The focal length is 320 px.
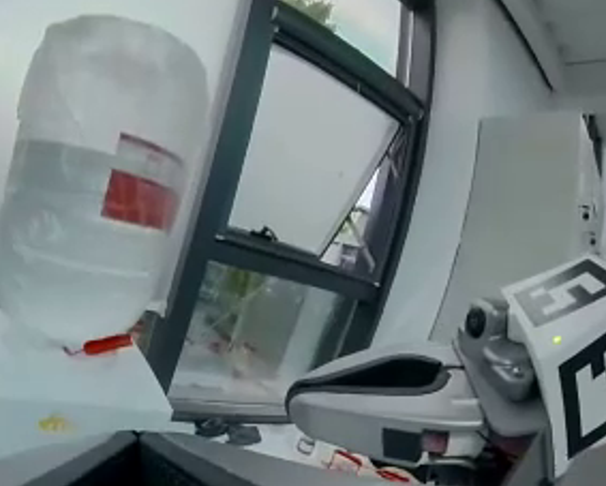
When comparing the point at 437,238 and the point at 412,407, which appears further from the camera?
the point at 437,238

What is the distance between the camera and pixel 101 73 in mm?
291

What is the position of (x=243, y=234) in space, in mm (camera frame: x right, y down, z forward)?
(-203, -31, 1140)

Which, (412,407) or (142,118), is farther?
(142,118)

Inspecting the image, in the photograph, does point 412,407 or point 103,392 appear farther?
point 103,392

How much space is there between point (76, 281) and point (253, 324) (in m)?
1.064

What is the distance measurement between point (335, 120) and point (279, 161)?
333 millimetres

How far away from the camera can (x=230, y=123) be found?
3.165 feet

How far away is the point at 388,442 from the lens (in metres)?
0.158

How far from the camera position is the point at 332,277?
1382 mm

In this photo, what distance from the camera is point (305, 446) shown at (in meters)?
1.161

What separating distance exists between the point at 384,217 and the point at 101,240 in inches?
56.50

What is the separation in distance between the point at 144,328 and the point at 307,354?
844 mm

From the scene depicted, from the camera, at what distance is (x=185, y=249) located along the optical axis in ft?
3.086

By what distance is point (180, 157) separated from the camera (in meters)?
0.396

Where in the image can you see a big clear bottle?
(101, 176)

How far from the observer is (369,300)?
1.560 meters

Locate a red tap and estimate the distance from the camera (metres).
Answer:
(105, 347), 0.355 metres

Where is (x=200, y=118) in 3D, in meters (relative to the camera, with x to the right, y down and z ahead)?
(-0.131, -0.177, 0.429)

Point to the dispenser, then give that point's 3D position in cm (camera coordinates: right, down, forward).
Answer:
(41, 395), at (-27.5, 17.5, 25.3)
